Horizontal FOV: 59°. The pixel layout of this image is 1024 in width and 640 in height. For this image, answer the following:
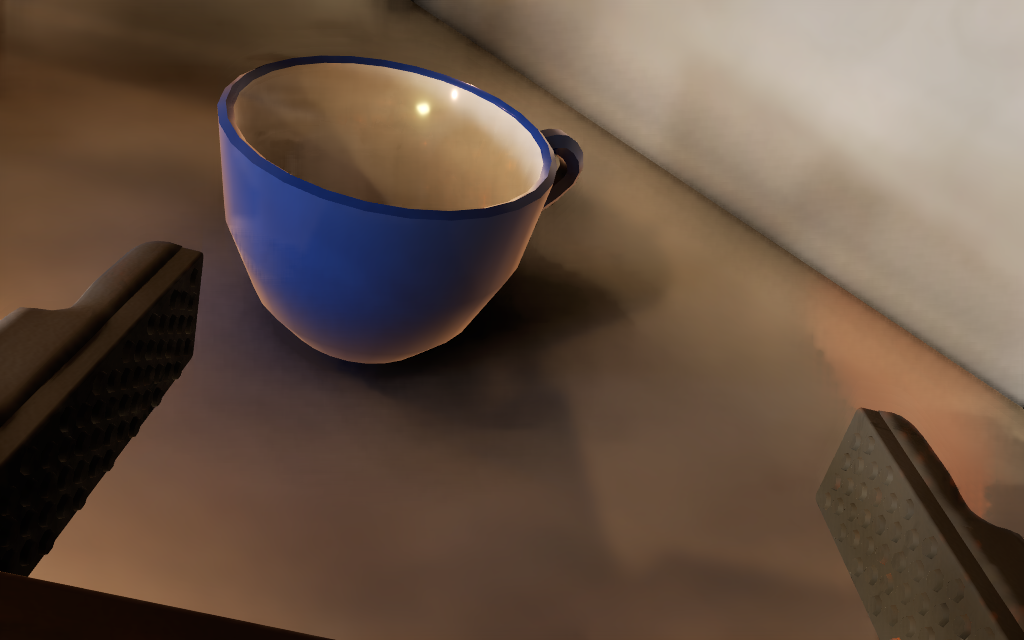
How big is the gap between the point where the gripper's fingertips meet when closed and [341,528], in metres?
0.09

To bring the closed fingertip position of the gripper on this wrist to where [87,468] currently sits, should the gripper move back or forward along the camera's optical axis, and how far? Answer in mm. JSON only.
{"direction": "back", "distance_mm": 41}

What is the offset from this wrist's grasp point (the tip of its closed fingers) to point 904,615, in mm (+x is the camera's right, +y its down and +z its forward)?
(52, 31, -27)

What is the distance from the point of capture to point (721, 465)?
265mm

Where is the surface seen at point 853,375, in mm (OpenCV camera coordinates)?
(122, 20, 321)

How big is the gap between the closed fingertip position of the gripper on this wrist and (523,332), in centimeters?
14.2

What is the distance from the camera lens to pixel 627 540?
0.23m

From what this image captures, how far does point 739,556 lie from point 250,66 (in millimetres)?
302

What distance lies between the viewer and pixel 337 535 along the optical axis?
213 millimetres

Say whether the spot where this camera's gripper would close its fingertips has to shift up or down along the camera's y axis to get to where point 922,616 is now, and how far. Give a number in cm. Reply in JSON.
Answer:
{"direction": "down", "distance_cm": 3.0}

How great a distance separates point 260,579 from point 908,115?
28.0 centimetres

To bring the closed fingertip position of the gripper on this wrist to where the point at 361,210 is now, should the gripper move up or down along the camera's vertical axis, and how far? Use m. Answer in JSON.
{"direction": "up", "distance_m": 0.036}

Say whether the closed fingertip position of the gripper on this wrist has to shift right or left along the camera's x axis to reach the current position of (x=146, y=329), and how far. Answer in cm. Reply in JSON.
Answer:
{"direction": "left", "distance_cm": 5.3}

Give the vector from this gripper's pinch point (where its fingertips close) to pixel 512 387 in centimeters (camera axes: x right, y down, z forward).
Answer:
(-0.2, 1.0, 11.9)

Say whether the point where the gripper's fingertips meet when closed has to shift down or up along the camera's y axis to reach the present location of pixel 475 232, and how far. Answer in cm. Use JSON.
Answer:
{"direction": "up", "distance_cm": 3.2}

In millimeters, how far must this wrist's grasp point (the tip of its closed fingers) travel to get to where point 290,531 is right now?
89

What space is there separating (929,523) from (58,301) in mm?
229

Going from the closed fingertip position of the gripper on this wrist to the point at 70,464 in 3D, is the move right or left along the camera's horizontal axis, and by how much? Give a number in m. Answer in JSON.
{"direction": "left", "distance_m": 0.055}

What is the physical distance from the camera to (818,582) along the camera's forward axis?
0.24 meters

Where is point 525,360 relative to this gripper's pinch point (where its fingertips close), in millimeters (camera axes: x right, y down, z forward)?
(2, 2, 130)
